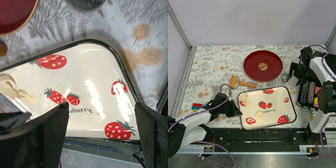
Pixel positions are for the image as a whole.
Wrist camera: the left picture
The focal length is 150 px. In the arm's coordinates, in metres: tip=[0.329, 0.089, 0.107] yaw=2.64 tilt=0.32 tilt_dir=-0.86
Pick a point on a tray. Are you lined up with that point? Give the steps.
Tray: at (93, 77)
Where the gripper would land: (123, 50)
Error right in the picture ≈ -0.050 m
Error up in the picture ≈ -0.062 m
Picture right, in the arm's axes = (cos(yaw), sin(yaw)) = (cos(2.64), sin(2.64)) = (-0.877, 0.481)
Picture up, in the arm's axes = (-sin(yaw), cos(yaw)) = (-0.481, -0.877)
Move = error right · picture right + error up · picture up = -0.050 · (-0.877, 0.481) + (-0.062) · (-0.481, -0.877) = (0.074, 0.030) m
Goal = tip + move = (0.329, 0.089) + (0.074, 0.030) = (0.403, 0.119) m
Distance to move = √(0.074² + 0.030²) = 0.080 m
Lined up (within 0.02 m)? 0.080 ≥ 0.02, so no
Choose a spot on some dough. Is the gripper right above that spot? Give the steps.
Dough: at (10, 88)
Where the gripper would land: (123, 50)
Error right in the picture ≈ -0.271 m
Error up in the picture ≈ -0.144 m
Picture right, in the arm's axes = (cos(yaw), sin(yaw)) = (cos(2.64), sin(2.64)) = (-0.877, 0.481)
Picture up, in the arm's axes = (-sin(yaw), cos(yaw)) = (-0.481, -0.877)
Move = error right · picture right + error up · picture up = -0.271 · (-0.877, 0.481) + (-0.144) · (-0.481, -0.877) = (0.307, -0.004) m
Goal = tip + move = (0.329, 0.089) + (0.307, -0.004) = (0.636, 0.085) m
Distance to move = √(0.307² + (-0.004)²) = 0.307 m
Lined up (within 0.02 m)? 0.307 ≥ 0.02, so no
